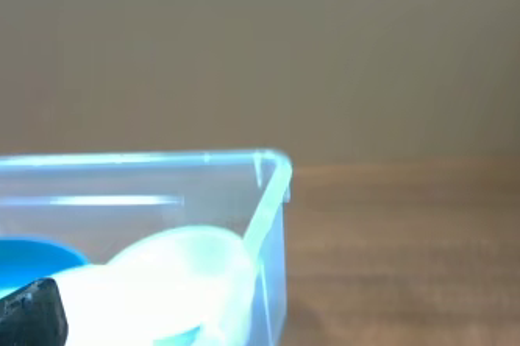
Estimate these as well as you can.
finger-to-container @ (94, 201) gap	39.8 cm.
